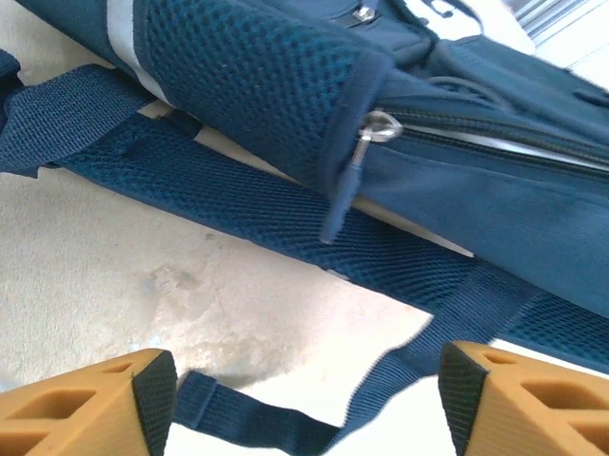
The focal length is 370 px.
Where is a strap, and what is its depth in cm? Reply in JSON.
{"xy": [74, 108], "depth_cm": 14.2}
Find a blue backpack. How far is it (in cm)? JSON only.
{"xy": [477, 142], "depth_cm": 10.6}
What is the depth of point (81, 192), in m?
0.182
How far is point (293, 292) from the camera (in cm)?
23.3
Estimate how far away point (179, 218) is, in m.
0.205
